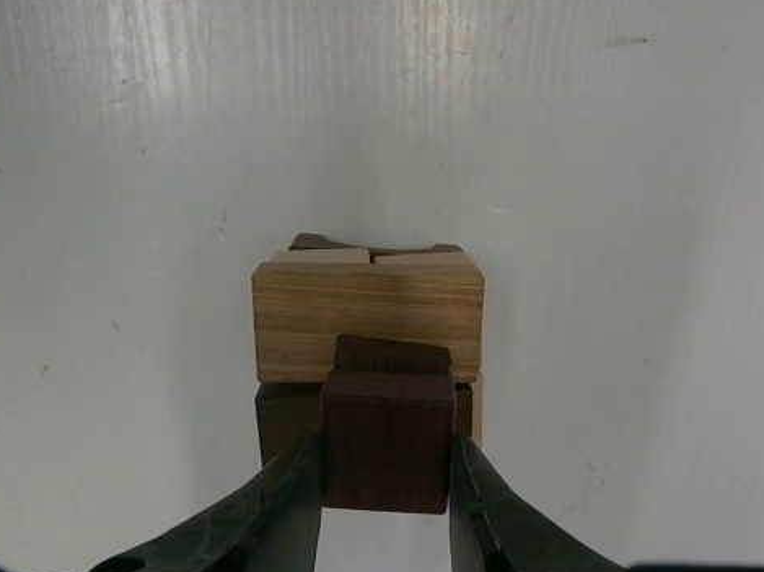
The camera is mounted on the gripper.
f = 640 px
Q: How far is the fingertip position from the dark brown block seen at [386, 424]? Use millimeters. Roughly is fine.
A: 5 mm
